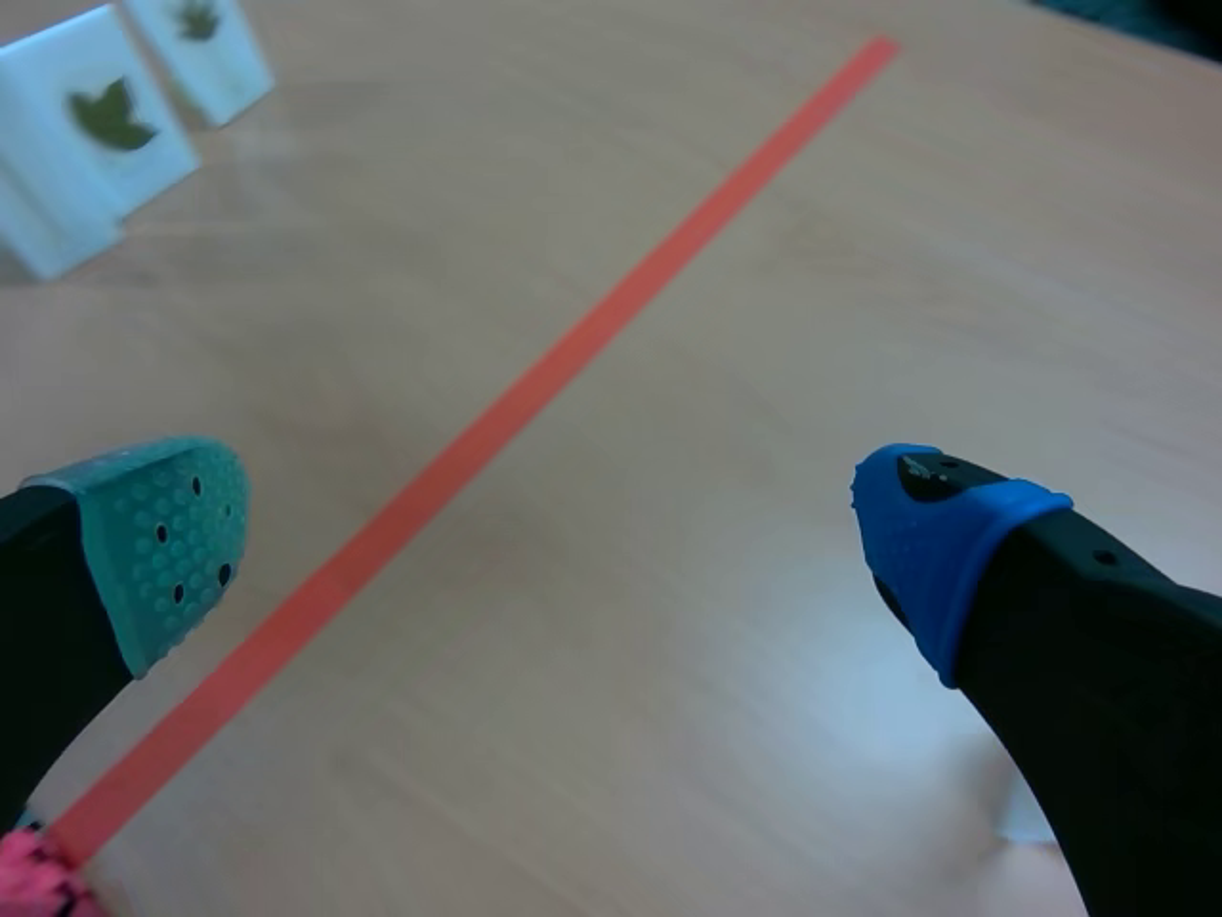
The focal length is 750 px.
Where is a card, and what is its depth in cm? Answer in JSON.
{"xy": [79, 75], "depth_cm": 37.2}
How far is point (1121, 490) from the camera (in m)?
0.33
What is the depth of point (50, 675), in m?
0.08
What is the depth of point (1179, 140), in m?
0.45
